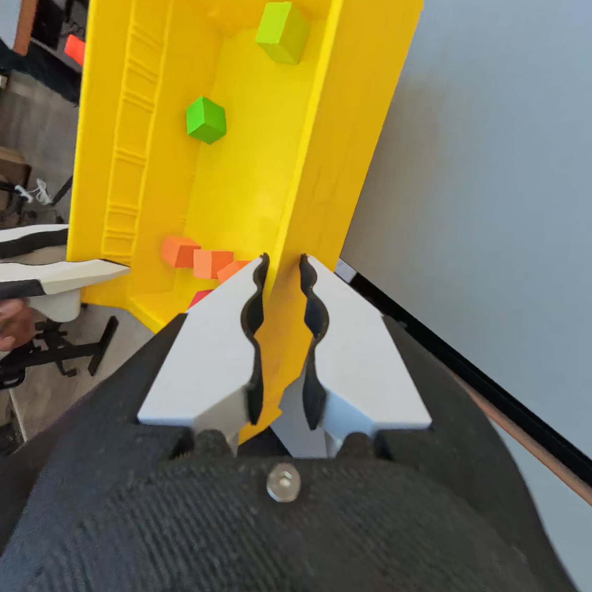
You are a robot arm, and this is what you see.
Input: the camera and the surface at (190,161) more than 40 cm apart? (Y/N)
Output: N.
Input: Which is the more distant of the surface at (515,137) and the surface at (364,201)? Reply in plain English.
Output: That would be the surface at (364,201).
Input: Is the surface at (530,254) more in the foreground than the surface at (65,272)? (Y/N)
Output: Y.
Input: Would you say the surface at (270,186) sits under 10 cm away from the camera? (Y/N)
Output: N.
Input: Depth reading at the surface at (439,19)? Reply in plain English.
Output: Roughly 20.3 cm from the viewpoint.
